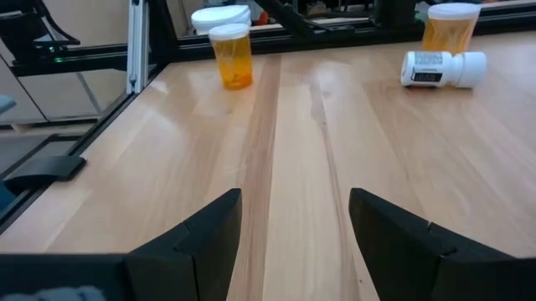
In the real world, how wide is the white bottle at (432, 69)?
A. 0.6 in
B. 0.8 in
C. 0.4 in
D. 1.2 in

D. 1.2 in

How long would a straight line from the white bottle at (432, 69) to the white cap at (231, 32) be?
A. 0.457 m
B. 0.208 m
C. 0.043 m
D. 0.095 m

B. 0.208 m

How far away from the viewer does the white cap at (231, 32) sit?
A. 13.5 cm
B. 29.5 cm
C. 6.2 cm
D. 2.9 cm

B. 29.5 cm

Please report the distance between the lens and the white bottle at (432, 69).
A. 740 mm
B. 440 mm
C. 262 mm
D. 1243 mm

C. 262 mm

